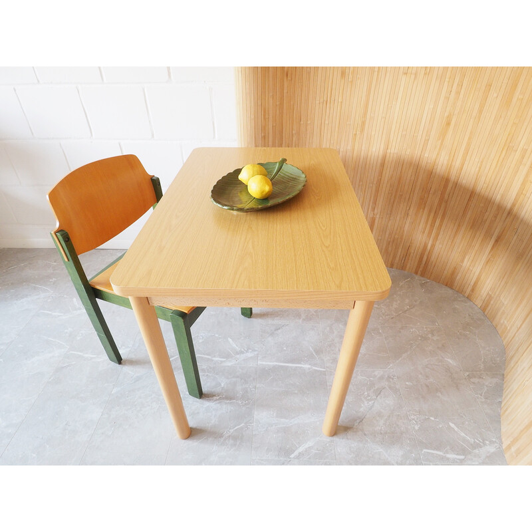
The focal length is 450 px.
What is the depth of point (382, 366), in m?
1.757
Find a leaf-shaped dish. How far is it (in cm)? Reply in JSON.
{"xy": [245, 201], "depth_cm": 138.2}
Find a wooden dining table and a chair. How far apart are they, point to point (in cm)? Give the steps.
Wooden dining table: at (256, 257), depth: about 119.2 cm
Chair: at (101, 221), depth: about 147.3 cm
Difference across the image: about 53.3 cm
Depth difference = 147.3 - 119.2 = 28.1 cm
Straight-line distance = sqrt(difference across the image^2 + depth difference^2) = sqrt(53.3^2 + 28.1^2) = 60.3 cm
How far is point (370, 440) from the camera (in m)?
1.528
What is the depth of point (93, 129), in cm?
203.8
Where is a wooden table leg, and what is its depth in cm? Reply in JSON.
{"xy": [160, 362], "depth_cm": 131.6}
